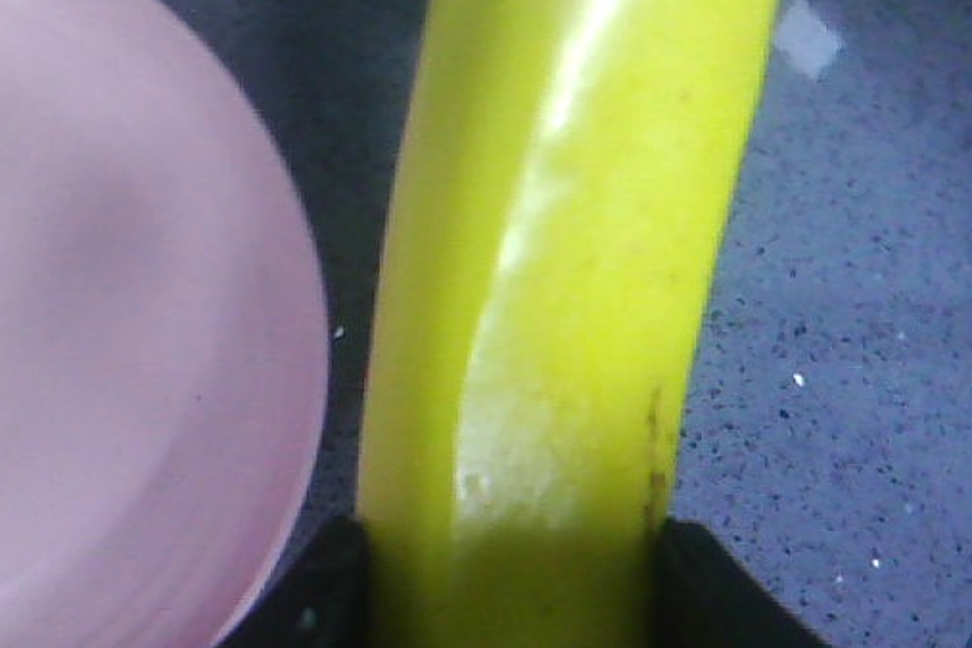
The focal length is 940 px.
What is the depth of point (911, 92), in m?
0.298
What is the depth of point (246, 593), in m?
0.208
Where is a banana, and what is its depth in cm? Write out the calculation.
Location: (560, 334)
Endpoints: (370, 380), (680, 421)
Apparent size = sqrt((680 - 370)^2 + (421 - 380)^2) = 313 px
Real size ≈ 4.0 cm
Distance from the camera = focal length * real size / apparent size = 940 * 4.0 / 313 = 12.0 cm
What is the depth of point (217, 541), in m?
0.215
